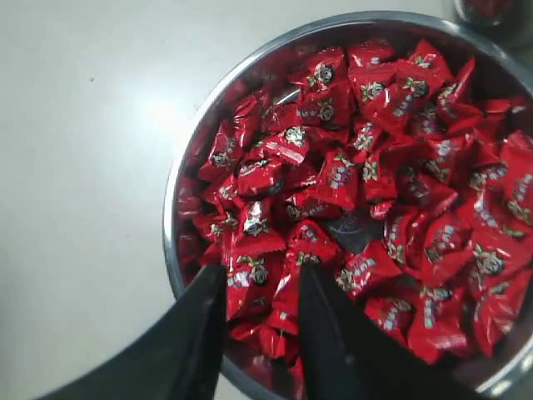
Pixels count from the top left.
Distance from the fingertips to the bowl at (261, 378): 13 centimetres.
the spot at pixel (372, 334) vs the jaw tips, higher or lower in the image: Lower.
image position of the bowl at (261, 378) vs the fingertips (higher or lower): Lower.
